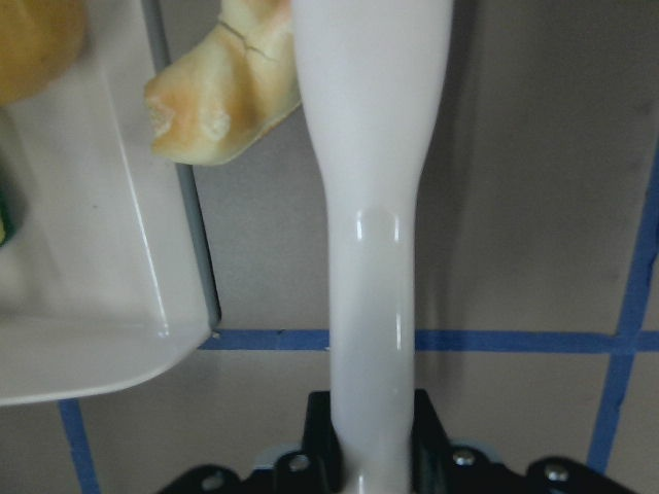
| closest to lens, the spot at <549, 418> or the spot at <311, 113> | the spot at <311, 113> |
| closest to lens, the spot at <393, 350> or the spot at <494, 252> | the spot at <393, 350> |
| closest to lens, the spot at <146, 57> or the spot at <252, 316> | the spot at <146, 57> |
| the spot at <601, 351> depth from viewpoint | 0.196 m |
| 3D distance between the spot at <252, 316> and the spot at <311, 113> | 0.099 m |
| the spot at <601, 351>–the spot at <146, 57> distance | 0.206 m |
